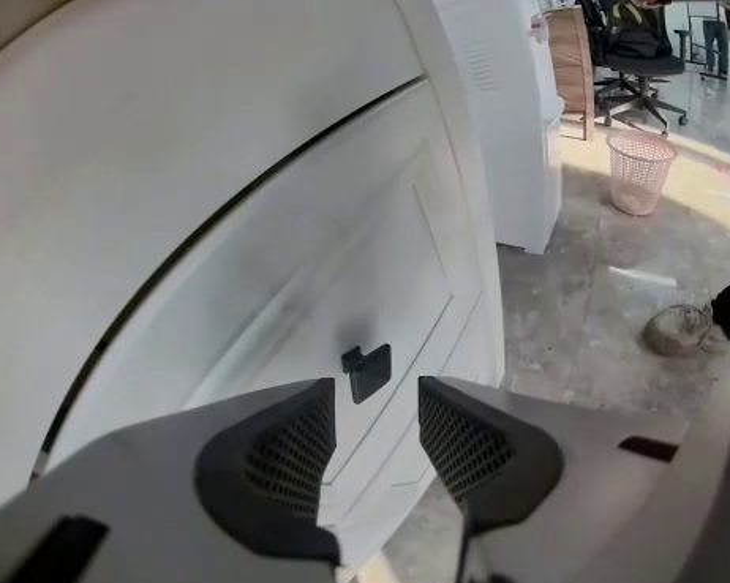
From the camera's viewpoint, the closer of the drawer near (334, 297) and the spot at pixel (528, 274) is the drawer near (334, 297).
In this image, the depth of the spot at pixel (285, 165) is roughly 3.4 inches.
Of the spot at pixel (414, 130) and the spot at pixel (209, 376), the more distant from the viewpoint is the spot at pixel (414, 130).
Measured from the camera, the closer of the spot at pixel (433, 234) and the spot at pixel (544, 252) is the spot at pixel (433, 234).
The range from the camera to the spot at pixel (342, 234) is 4.3 inches.
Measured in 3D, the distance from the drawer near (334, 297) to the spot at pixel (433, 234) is 2.9 inches.
